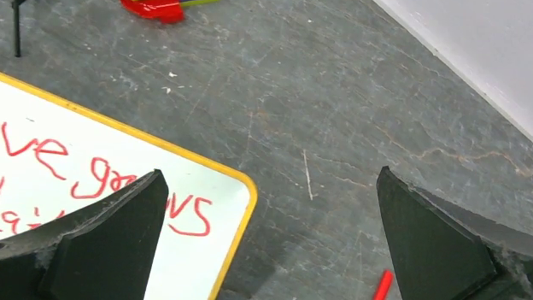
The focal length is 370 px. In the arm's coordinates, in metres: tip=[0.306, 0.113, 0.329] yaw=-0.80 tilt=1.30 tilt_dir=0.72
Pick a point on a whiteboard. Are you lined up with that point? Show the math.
Whiteboard: at (26, 156)
Going straight down, the gripper lands at: (233, 240)
Error right in the image: about -0.186 m
Error up in the image: about 0.067 m
Image right, in the arm's axes = (cos(yaw), sin(yaw)) = (cos(-0.80), sin(-0.80)) = (0.697, -0.717)
Image up, in the arm's axes = (-sin(yaw), cos(yaw)) = (0.717, 0.697)
Move = error right * image right + error up * image up = -0.186 * (0.697, -0.717) + 0.067 * (0.717, 0.697) = (-0.082, 0.180) m
Goal = tip + move = (0.306, 0.113) + (-0.082, 0.180) = (0.224, 0.293) m
Distance to move = sqrt((-0.082)^2 + 0.180^2) = 0.198 m
Lined up (within 0.02 m)? 0.198 >= 0.02, so no
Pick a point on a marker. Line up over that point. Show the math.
Marker: at (383, 290)
Going straight down, the gripper lands at: (233, 240)
Error right in the image: about 0.194 m
Error up in the image: about -0.039 m
Image right, in the arm's axes = (cos(yaw), sin(yaw)) = (cos(-0.80), sin(-0.80)) = (0.697, -0.717)
Image up, in the arm's axes = (-sin(yaw), cos(yaw)) = (0.717, 0.697)
Move = error right * image right + error up * image up = 0.194 * (0.697, -0.717) + (-0.039) * (0.717, 0.697) = (0.107, -0.166) m
Goal = tip + move = (0.306, 0.113) + (0.107, -0.166) = (0.413, -0.053) m
Distance to move = sqrt(0.107^2 + (-0.166)^2) = 0.197 m
Lined up already (within 0.02 m)? 0.197 >= 0.02, so no
